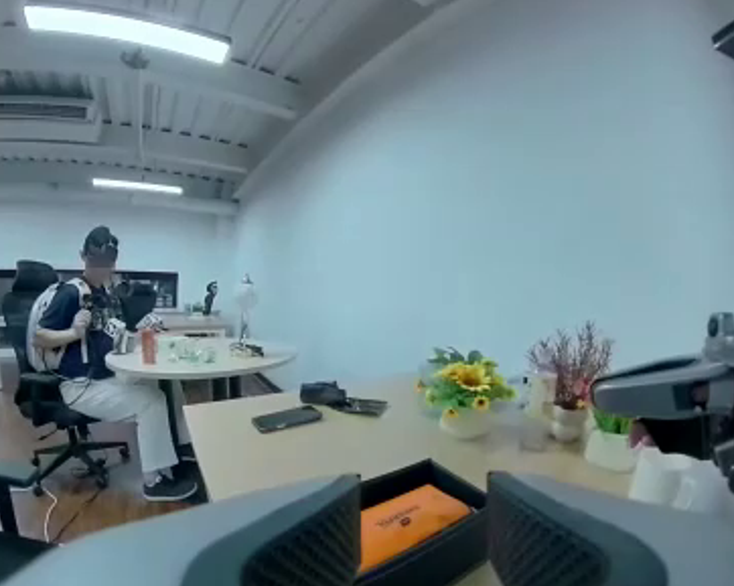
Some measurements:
Query: If I'm looking through this camera, how far away is the spot at pixel (x=232, y=325) (centimetres)?
Result: 493
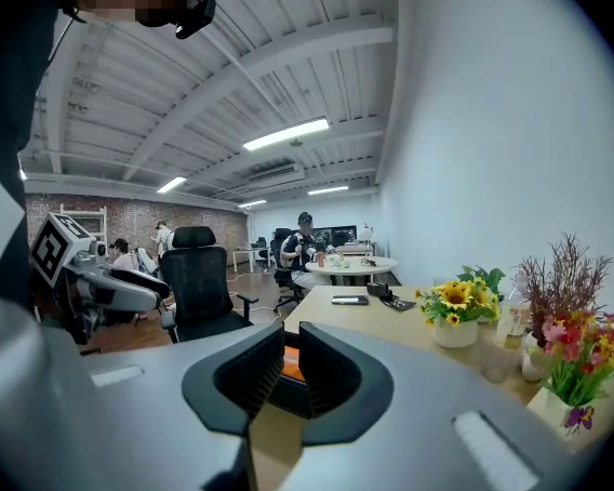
Query: If I'm looking through this camera, how far away is the orange pack near (x=292, y=366) (centimetres)?
Result: 26
